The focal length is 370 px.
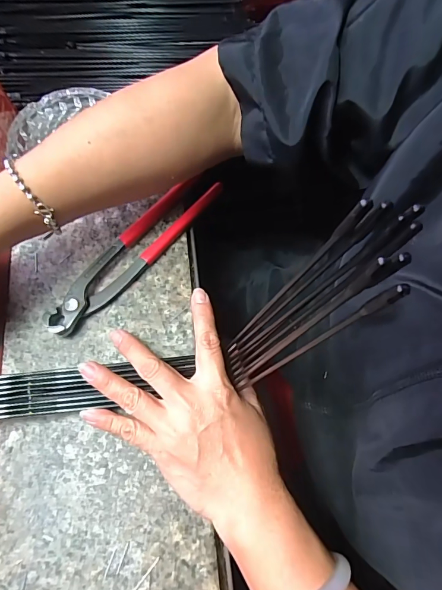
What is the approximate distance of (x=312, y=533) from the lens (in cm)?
24.0

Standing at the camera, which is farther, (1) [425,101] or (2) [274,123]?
(2) [274,123]

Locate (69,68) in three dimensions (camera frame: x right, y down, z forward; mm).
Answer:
(-170, -255, 421)

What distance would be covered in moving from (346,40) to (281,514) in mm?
289

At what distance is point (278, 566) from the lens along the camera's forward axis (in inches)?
8.89

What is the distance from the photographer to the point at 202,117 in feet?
0.830

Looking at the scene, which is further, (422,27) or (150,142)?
(150,142)

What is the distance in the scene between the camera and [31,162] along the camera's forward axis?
0.798 ft

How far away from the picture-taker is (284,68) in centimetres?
23.5

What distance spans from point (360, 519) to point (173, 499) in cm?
14.8

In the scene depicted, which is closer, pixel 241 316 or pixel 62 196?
pixel 62 196

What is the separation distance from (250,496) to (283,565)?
0.135ft

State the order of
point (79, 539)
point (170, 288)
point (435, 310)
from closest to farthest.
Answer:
point (435, 310) → point (79, 539) → point (170, 288)

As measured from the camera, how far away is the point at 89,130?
244mm

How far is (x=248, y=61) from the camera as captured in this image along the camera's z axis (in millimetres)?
233

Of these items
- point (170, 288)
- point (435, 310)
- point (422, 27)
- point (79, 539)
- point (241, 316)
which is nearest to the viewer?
point (422, 27)

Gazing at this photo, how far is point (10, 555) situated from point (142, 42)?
51.1 cm

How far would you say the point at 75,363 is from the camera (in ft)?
0.996

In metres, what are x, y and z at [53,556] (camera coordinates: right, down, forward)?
(-0.115, 0.180, 0.257)

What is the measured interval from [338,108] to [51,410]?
283mm

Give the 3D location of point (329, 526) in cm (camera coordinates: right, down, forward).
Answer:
(9.4, 19.9, 32.3)

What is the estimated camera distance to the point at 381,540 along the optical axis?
26.9 centimetres

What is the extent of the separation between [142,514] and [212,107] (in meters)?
0.287
